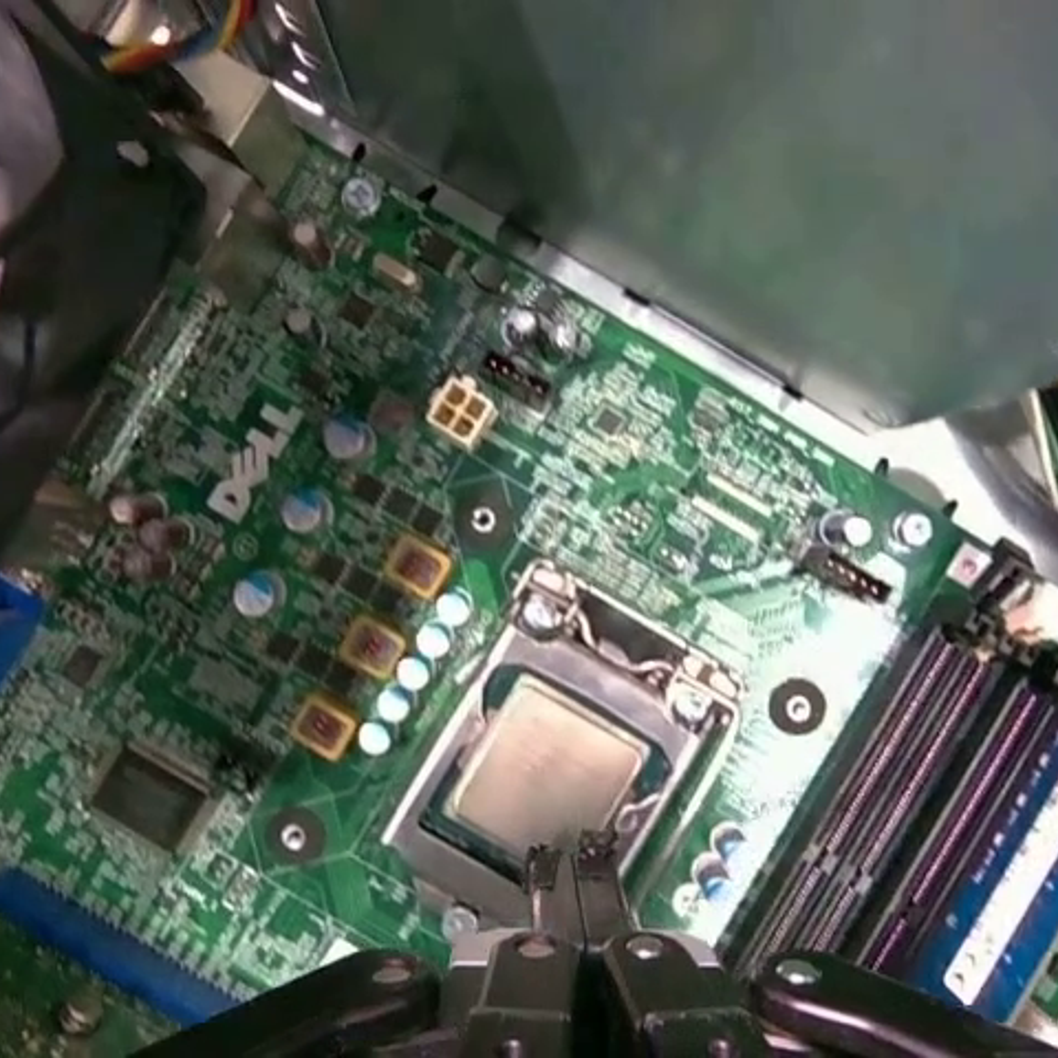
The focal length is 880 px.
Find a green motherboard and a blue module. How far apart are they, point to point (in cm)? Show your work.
Green motherboard: at (338, 468), depth ≈ 17.9 cm
Blue module: at (1003, 920), depth ≈ 15.7 cm
Gap in the image plane ≈ 15.1 cm
Depth gap = 17.9 - 15.7 = 2.2 cm
Straight-line distance = sqrt(gap in the image plane^2 + depth gap^2) = sqrt(15.1^2 + 2.2^2) = 15.3 cm
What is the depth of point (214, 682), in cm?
17.8
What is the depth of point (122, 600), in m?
0.178
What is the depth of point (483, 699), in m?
0.173
